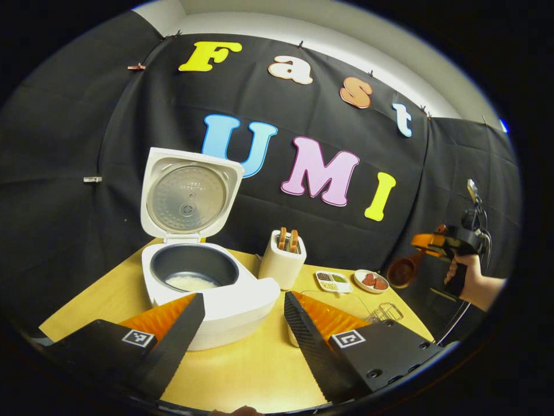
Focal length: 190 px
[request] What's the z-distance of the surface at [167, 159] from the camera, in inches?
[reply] Maybe 12.5 inches.
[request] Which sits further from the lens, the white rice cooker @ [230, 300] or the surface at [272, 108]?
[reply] The surface at [272, 108] is the farther one.
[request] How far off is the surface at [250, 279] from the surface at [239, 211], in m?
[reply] It comes to 0.468 meters.
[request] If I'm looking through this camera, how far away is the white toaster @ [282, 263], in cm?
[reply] It's about 54.7 centimeters away.
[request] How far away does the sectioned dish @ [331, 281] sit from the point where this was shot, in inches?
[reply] The sectioned dish @ [331, 281] sits about 27.2 inches away.
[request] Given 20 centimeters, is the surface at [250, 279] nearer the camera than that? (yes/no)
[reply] No
